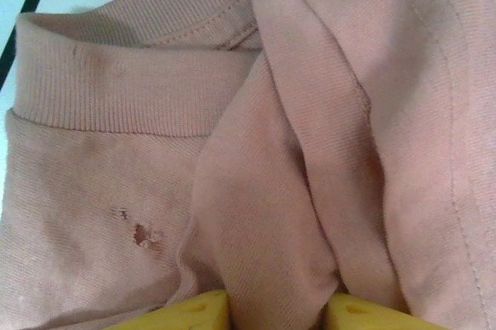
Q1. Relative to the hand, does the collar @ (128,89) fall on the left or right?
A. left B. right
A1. A. left

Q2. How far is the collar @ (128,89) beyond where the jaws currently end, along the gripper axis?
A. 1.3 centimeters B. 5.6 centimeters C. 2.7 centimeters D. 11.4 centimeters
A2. C. 2.7 centimeters

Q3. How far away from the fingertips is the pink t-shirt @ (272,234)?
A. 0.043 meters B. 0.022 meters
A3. B. 0.022 meters

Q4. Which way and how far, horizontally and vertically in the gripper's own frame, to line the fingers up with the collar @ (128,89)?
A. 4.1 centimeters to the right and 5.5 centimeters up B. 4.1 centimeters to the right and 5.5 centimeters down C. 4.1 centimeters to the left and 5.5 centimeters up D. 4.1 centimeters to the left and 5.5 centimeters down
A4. C. 4.1 centimeters to the left and 5.5 centimeters up

